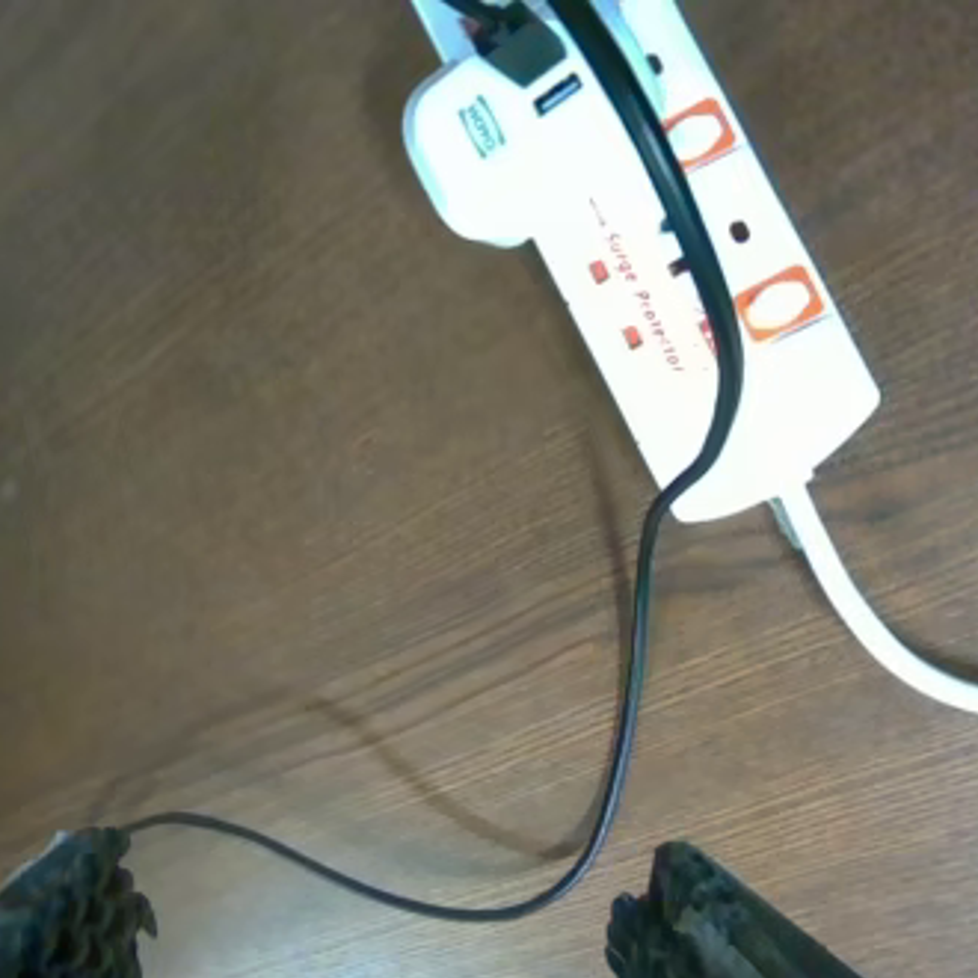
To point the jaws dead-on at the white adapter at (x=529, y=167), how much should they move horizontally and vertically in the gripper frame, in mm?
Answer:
right: 36 mm / up: 52 mm
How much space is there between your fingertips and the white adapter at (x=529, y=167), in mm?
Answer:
218 mm
